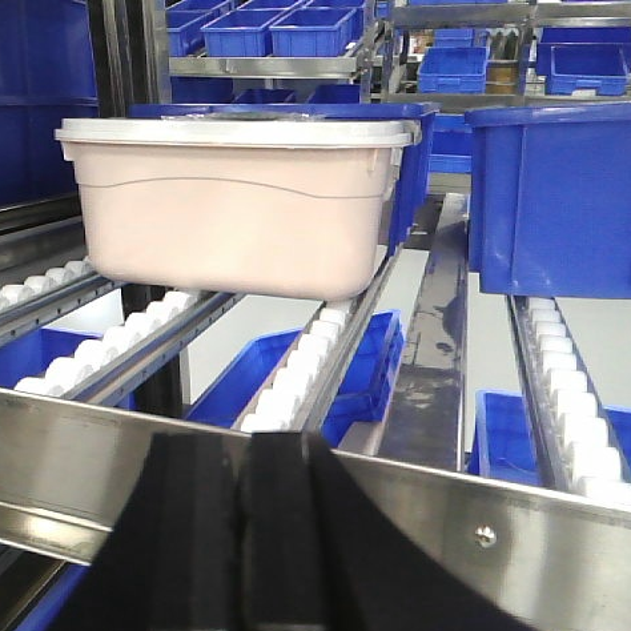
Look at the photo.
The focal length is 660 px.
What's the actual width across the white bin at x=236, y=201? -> 15.1cm
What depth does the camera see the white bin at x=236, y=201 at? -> 55.0cm
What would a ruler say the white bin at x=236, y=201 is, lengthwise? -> 27.7cm
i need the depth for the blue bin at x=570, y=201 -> 57.4cm
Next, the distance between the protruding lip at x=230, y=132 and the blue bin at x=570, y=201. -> 30.0cm
